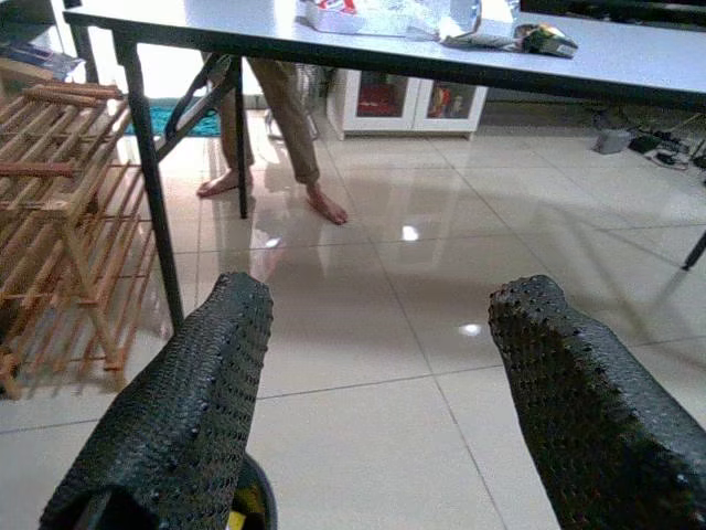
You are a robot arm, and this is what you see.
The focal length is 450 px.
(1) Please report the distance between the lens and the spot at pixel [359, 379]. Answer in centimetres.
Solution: Approx. 104.7 centimetres.
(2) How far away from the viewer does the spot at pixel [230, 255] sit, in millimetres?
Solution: Approx. 1358 millimetres.
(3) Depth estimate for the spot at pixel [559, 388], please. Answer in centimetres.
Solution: Approx. 7.1 centimetres.
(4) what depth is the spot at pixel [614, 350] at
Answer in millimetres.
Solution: Approx. 72 millimetres.
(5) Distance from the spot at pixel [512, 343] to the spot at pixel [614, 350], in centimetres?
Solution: Approx. 2.3 centimetres.
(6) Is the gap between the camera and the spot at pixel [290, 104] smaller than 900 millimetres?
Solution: Nope.
